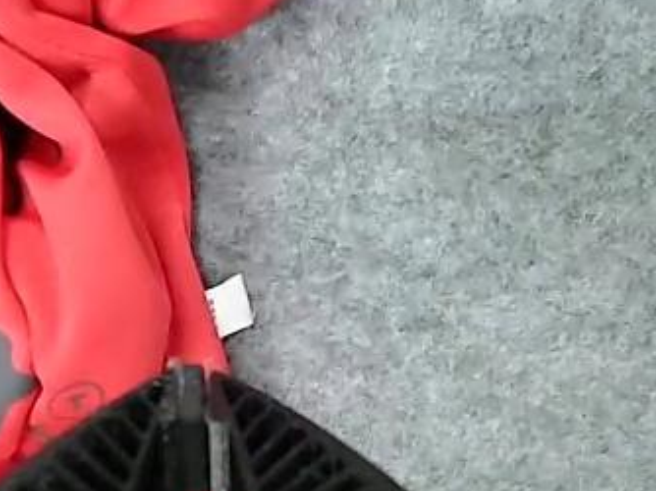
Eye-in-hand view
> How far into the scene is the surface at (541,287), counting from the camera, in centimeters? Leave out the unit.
23.3
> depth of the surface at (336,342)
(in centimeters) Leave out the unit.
23.1
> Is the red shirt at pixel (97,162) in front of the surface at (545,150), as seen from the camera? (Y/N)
Y
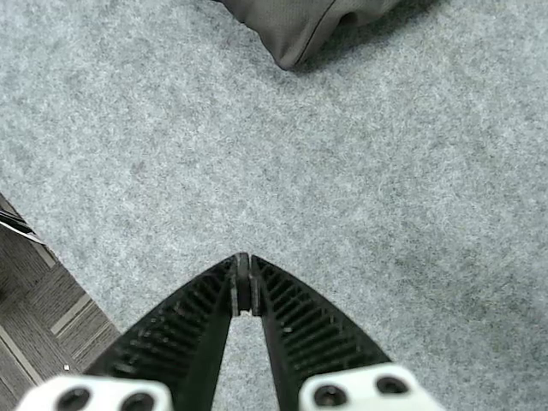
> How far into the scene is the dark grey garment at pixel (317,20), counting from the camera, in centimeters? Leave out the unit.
20.0
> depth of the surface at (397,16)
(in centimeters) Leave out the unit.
20.4
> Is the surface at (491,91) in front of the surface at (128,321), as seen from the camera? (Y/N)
Y
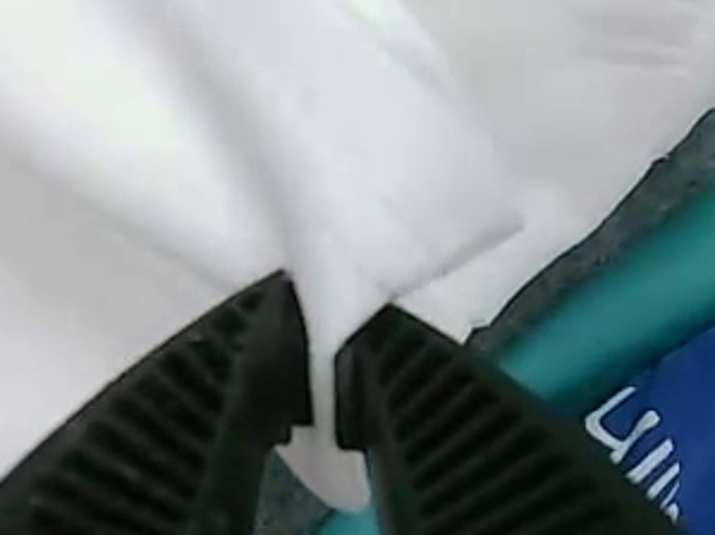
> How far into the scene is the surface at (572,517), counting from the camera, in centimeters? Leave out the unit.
9.5
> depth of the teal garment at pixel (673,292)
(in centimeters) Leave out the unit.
20.9
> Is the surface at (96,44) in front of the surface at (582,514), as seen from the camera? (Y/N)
N
